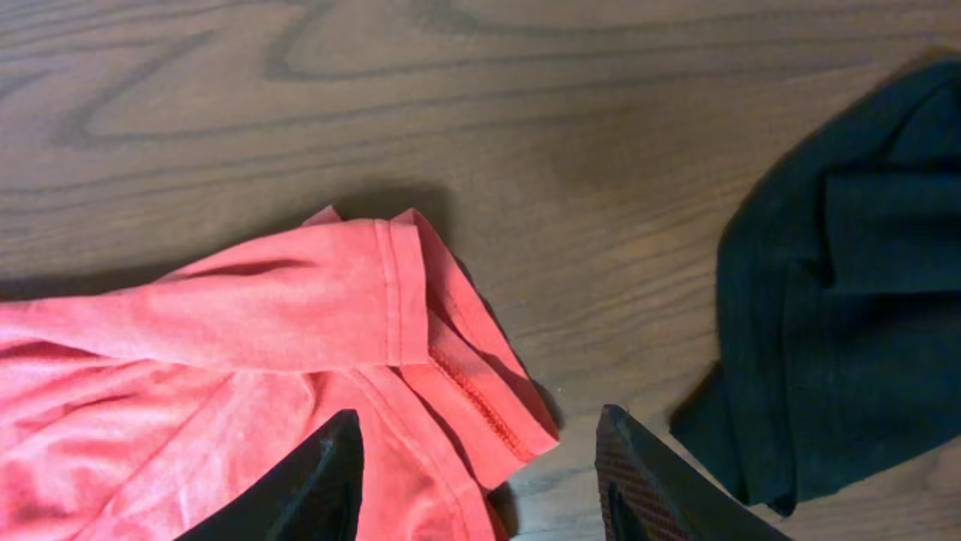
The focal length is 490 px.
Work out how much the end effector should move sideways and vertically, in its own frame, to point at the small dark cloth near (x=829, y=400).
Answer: Right: 5.8 inches, down: 2.4 inches.
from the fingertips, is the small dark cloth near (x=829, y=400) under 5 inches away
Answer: No.
